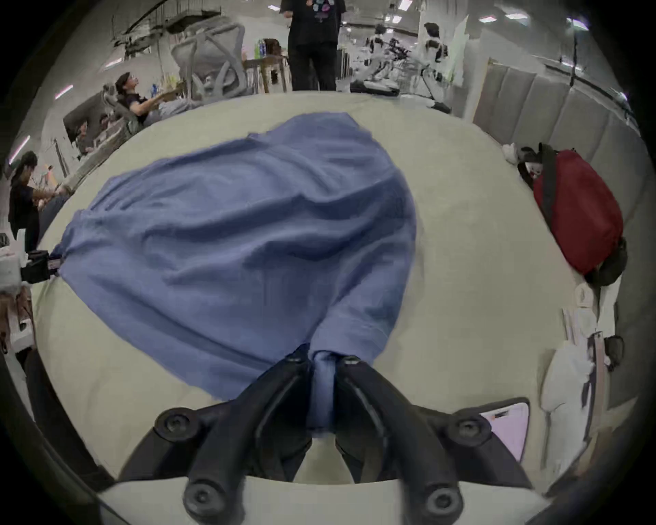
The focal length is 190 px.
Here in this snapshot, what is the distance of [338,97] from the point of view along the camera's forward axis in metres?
0.47

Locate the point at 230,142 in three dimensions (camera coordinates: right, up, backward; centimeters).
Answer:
(-12.9, 16.0, -20.5)

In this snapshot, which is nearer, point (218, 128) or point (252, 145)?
point (252, 145)

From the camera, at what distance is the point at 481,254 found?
5.53 inches

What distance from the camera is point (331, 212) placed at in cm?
15.4

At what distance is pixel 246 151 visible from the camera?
206 millimetres

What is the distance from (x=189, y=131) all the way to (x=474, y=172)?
0.61m

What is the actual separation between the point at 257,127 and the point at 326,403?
391mm

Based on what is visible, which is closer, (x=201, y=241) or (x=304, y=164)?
(x=201, y=241)

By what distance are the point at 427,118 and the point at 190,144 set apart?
586 millimetres

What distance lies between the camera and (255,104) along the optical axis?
1.395 ft

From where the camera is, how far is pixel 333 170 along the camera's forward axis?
0.586 ft

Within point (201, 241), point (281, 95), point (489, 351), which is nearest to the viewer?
point (489, 351)

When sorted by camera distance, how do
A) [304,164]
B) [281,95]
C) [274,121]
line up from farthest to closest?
[281,95] → [274,121] → [304,164]

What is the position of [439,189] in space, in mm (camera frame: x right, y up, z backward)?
(125, 83, -186)

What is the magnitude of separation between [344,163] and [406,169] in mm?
77

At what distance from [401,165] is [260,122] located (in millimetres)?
282

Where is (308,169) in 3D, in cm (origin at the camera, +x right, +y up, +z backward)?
(-2.0, 9.3, -17.8)

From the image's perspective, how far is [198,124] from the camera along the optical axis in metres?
0.35

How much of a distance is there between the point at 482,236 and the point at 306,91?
31.54 inches

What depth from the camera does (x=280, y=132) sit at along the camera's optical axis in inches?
8.50

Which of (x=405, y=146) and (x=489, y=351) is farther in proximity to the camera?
(x=405, y=146)

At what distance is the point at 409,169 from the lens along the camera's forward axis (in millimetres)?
203
